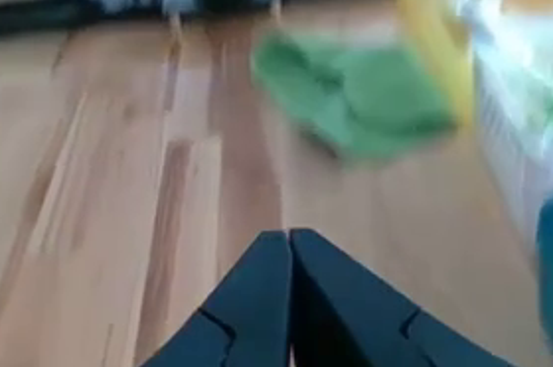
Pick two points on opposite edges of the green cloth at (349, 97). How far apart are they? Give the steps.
Real span ~ 15.1 cm
Opposite edges: (266, 89), (449, 108)
Span in pixels = sqrt((449 - 266)**2 + (108 - 89)**2) = 184 px
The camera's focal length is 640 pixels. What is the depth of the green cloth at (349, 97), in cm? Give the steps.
Depth = focal length * real span / span in pixels = 640 * 15.1 / 184 = 52.5 cm
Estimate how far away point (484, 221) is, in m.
0.400
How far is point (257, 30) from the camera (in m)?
0.643
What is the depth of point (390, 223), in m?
0.410
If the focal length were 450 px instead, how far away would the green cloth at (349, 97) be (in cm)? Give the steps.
Depth = focal length * real span / span in pixels = 450 * 15.1 / 184 = 36.9 cm
